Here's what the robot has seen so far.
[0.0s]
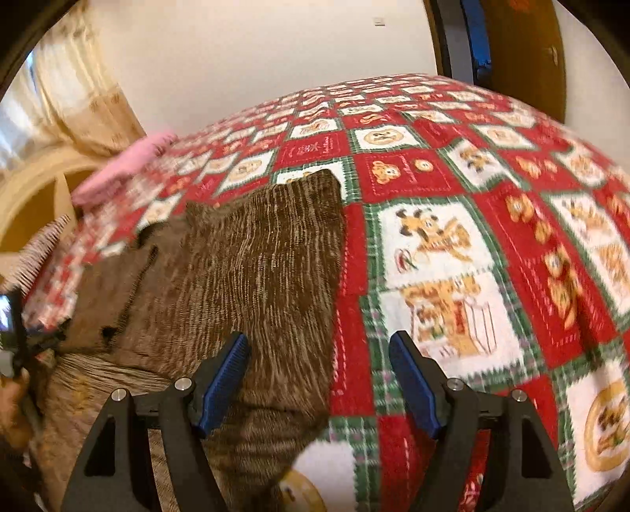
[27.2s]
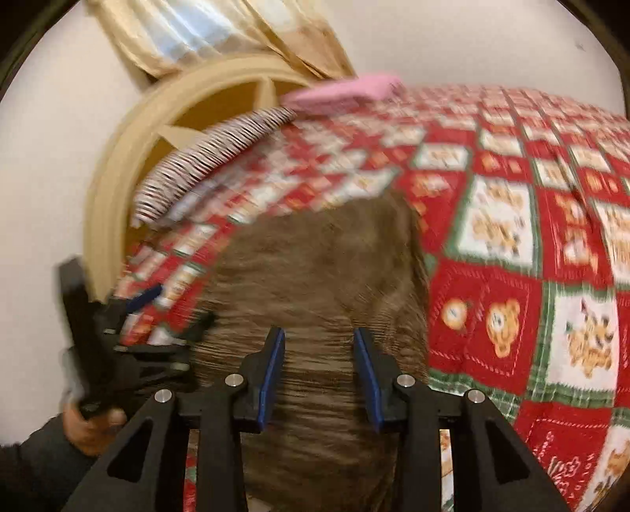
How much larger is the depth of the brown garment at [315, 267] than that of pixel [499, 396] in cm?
Approximately 9.1 cm.
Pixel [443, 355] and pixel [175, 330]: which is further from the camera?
Pixel [175, 330] is more distant.
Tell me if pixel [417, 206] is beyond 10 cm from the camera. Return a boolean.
True
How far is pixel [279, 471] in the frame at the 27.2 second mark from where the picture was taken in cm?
10.2 cm.
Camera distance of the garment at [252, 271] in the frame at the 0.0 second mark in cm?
Close to 14.9 cm.
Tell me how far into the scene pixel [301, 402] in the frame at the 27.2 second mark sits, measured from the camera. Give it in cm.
It's roughly 12.4 cm from the lens.
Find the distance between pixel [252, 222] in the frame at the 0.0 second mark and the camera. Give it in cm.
Around 18.5 cm.
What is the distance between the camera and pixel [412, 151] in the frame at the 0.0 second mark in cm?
I'd say 23.0 cm.
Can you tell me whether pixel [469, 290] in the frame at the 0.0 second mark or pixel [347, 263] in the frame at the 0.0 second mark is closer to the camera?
That's pixel [469, 290] in the frame at the 0.0 second mark.
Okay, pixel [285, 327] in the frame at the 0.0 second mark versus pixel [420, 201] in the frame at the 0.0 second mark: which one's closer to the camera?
The closer one is pixel [285, 327] in the frame at the 0.0 second mark.
